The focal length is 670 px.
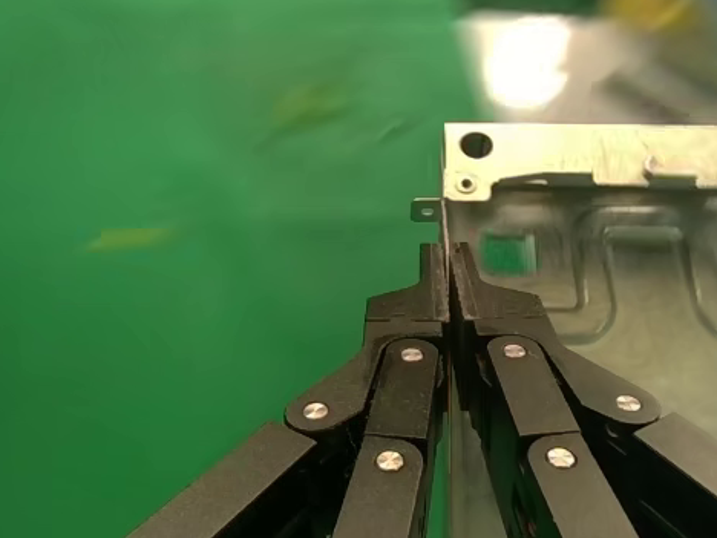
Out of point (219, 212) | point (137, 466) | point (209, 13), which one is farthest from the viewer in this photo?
point (209, 13)

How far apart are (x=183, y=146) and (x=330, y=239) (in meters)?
0.15

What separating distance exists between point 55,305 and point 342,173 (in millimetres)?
240

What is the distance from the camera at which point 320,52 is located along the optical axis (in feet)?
2.13

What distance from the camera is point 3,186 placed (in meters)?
0.53

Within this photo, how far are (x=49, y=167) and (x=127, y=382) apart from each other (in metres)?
0.20

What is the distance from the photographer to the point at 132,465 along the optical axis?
42.9 centimetres

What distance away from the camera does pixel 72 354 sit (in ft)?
1.52

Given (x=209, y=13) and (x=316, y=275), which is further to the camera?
(x=209, y=13)

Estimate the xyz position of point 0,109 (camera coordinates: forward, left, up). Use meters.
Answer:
(0.569, 0.292, 0.131)

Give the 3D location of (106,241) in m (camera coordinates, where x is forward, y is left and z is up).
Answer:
(0.513, 0.186, 0.021)

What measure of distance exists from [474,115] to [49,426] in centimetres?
43.4

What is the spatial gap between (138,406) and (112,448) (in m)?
0.03

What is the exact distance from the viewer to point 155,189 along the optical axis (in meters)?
0.54

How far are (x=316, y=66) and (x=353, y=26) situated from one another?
2.86 inches

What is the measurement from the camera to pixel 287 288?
1.658 ft

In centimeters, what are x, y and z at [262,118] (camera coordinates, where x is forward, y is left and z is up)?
(59.5, 8.3, 13.2)

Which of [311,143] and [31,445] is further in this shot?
[311,143]

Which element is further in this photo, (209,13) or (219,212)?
(209,13)

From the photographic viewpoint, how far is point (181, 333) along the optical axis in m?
0.48

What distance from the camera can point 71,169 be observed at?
0.54 metres

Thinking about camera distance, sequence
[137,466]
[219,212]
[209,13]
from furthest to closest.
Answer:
[209,13], [219,212], [137,466]

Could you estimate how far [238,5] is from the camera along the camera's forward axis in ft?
2.20
